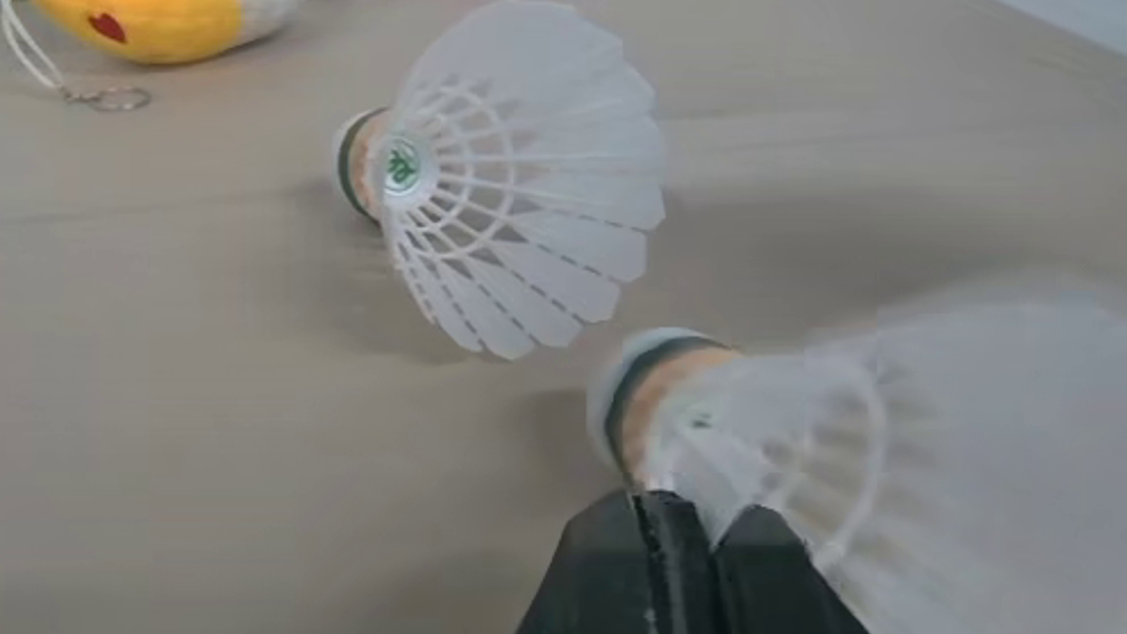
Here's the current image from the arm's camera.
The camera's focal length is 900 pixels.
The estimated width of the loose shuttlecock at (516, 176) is 2.3 in.
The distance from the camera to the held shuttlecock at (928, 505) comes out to 4.5 in.
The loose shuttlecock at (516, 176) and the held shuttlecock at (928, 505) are 4.1 in apart.
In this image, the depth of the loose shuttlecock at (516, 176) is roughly 6.9 in.
